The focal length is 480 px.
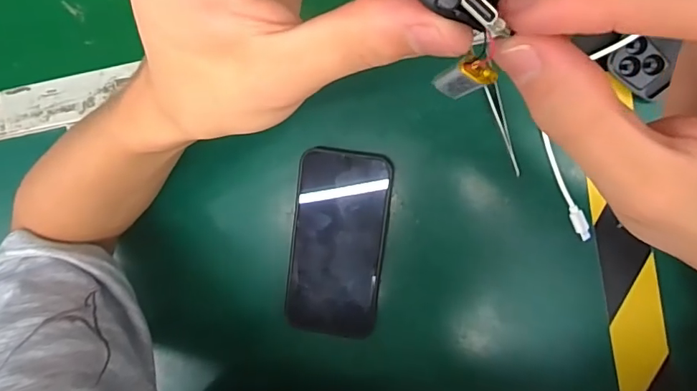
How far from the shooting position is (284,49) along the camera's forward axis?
13.6cm

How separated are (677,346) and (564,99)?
34.2cm

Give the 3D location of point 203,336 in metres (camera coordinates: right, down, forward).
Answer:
(-0.133, 0.129, 0.443)

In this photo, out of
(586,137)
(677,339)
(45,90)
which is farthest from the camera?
(45,90)

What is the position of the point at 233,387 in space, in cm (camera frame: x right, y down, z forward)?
(-10.4, 17.4, 43.6)

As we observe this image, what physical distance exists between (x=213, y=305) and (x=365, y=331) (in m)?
0.149

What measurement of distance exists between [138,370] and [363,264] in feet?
0.580

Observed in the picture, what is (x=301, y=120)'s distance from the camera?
39.8 centimetres

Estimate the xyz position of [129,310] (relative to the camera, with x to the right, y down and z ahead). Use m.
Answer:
(-0.158, 0.083, 0.349)

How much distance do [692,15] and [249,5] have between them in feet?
0.342

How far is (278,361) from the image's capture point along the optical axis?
444 mm

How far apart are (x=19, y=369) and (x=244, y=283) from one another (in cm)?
20.1

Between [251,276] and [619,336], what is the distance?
312mm

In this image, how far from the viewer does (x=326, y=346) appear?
0.450m

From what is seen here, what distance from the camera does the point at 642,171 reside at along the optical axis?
127 mm

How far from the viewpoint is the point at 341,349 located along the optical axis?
450 mm

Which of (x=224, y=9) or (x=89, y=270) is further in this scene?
(x=89, y=270)

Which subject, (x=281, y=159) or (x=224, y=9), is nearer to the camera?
(x=224, y=9)

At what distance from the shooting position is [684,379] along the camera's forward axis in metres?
0.367

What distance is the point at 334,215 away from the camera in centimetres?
38.6

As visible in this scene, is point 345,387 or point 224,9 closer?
point 224,9

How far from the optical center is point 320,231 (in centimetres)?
38.9

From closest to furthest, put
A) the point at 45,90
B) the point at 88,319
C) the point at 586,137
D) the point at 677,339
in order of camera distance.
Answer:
1. the point at 586,137
2. the point at 88,319
3. the point at 677,339
4. the point at 45,90
